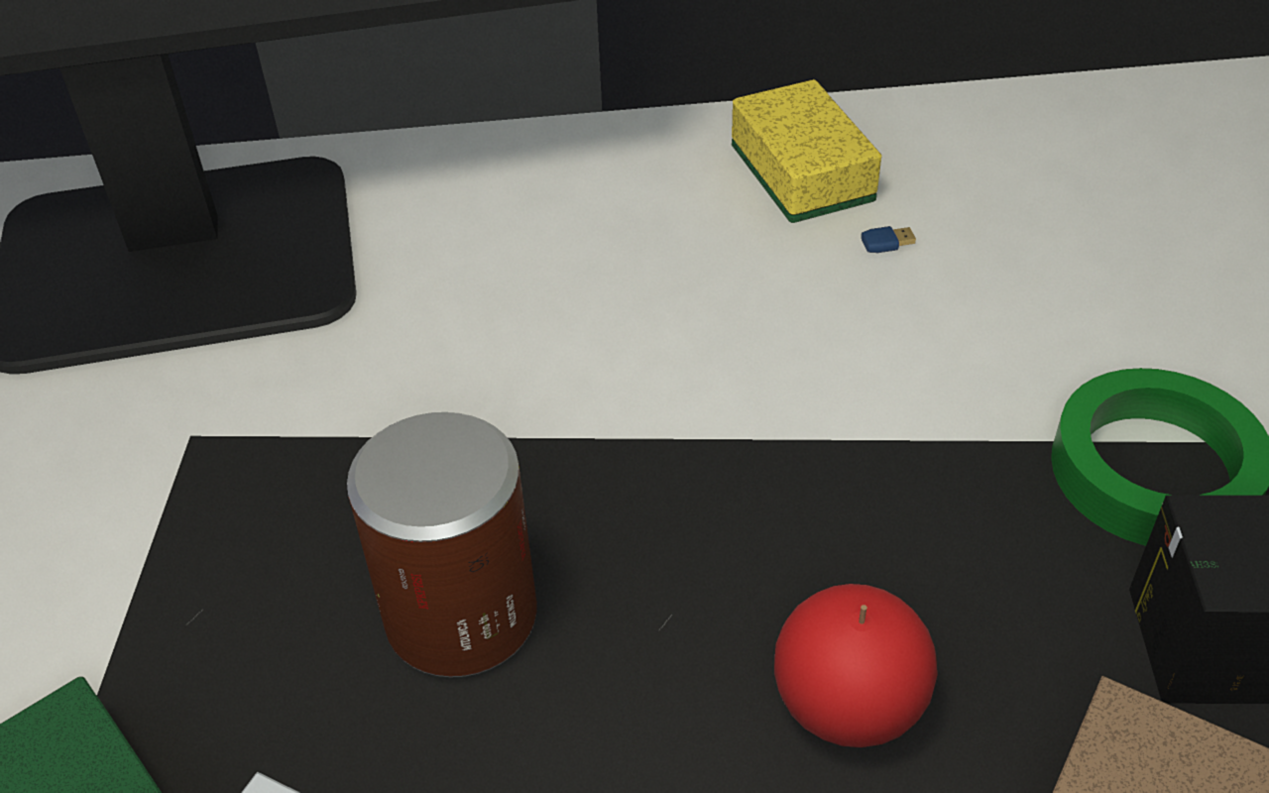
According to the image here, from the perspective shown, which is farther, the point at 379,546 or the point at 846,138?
the point at 846,138

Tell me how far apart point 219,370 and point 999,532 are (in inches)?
17.64

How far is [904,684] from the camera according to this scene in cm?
56.6

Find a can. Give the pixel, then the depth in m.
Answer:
[445, 541], 0.562 m

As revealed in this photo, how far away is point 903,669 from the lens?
567mm

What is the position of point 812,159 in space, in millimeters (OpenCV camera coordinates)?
(113, -150, 857)

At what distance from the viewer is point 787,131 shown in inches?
34.63

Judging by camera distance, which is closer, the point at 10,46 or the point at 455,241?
the point at 10,46

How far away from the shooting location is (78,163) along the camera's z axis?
0.941m

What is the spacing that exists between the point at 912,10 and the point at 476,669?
2256 millimetres

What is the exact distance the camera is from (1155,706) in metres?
0.557

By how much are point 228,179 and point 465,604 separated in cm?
43.7

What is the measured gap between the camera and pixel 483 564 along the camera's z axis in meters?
0.583

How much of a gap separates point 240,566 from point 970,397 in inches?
15.89

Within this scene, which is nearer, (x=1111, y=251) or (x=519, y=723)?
(x=519, y=723)

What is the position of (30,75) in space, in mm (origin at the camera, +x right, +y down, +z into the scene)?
(-1132, -601, 2536)

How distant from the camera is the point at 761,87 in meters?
2.442

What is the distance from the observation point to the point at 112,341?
0.795 m

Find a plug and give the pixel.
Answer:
[886, 239]
